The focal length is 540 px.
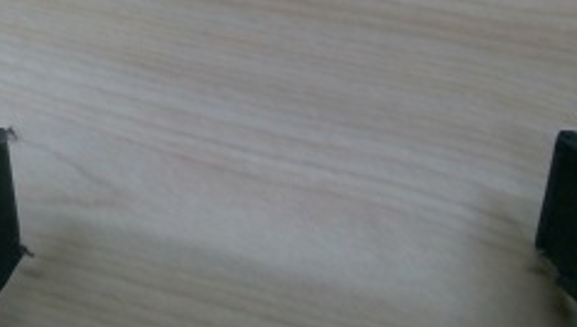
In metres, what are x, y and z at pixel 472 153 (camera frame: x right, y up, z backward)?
(0.038, 0.002, -0.116)

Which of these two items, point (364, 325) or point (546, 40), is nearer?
point (364, 325)

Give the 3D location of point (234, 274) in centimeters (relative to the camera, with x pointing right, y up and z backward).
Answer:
(-1.1, -2.1, -10.4)

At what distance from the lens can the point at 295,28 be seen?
12.4 cm

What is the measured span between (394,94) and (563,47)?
4.1cm

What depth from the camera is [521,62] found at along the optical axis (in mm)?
124

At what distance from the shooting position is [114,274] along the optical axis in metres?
0.102

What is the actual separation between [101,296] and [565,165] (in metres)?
0.082

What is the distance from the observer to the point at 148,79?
0.117 metres

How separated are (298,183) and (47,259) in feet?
0.170

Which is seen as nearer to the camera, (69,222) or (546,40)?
(69,222)

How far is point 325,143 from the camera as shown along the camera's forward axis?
0.375ft

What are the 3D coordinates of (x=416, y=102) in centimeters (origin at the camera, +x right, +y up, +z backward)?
(2.7, 1.4, -11.9)

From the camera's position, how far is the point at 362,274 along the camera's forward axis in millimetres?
106

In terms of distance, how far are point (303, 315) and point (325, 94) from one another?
0.046 m

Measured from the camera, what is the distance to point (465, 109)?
11.9 cm

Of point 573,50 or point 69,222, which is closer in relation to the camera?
point 69,222

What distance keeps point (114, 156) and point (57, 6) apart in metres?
0.044

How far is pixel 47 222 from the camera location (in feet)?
0.344

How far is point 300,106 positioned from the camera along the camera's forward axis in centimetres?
11.7
